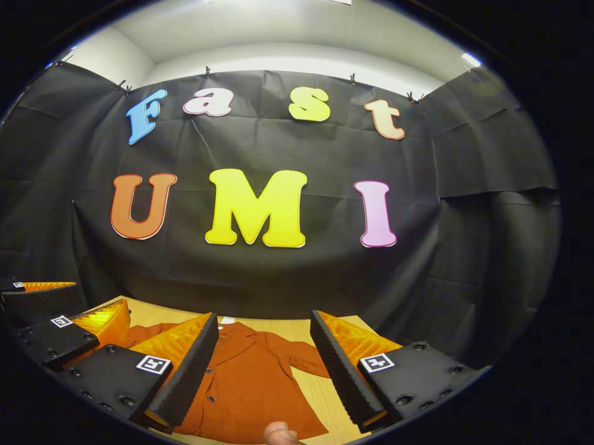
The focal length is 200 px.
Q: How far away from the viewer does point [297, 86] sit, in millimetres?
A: Approx. 725 millimetres
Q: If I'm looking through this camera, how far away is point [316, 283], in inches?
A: Approx. 29.3 inches
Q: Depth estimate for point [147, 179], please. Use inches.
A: Approx. 24.2 inches
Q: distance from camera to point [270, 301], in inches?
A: Approx. 28.5 inches
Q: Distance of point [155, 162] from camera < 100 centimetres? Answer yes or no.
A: Yes
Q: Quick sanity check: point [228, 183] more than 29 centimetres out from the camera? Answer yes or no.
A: Yes
